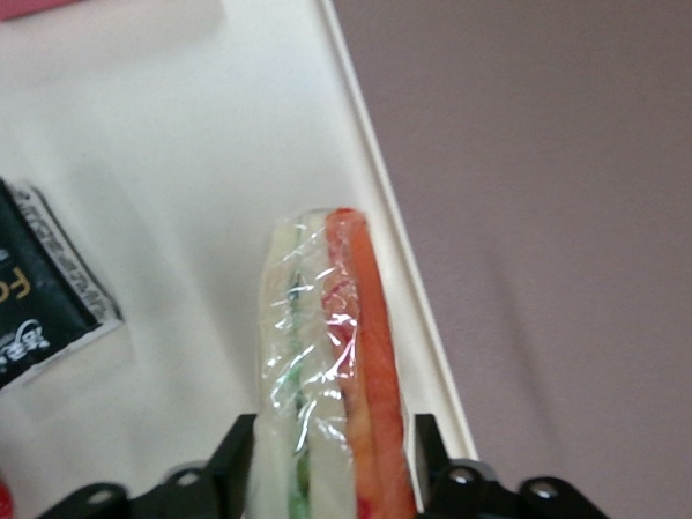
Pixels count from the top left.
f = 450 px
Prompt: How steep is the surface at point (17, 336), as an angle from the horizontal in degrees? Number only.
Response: 4

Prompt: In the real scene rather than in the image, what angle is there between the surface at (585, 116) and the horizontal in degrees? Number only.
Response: 0

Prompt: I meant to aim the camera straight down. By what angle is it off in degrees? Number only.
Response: 1

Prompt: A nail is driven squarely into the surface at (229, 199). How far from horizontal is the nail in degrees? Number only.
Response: 90

